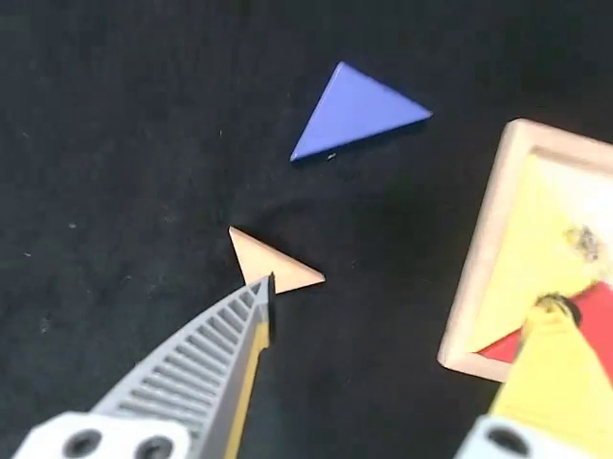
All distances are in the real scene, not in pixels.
Calculate the distance from pixel [93, 335] to pixel [139, 440]. Answer: ~14.7 centimeters
What is the distance between the camera and pixel [287, 330]? Answer: ~20.4 centimeters
Which is further off, pixel [139, 440] or pixel [36, 40]? Answer: Pixel [36, 40]
how far away is pixel [270, 125] from pixel [464, 420] Answer: ~16.8 centimeters
Check: pixel [513, 348] nearer than 50 centimeters to camera? True or false? Answer: True
Depth estimate for pixel [93, 335], please. Answer: ~20.0 centimeters
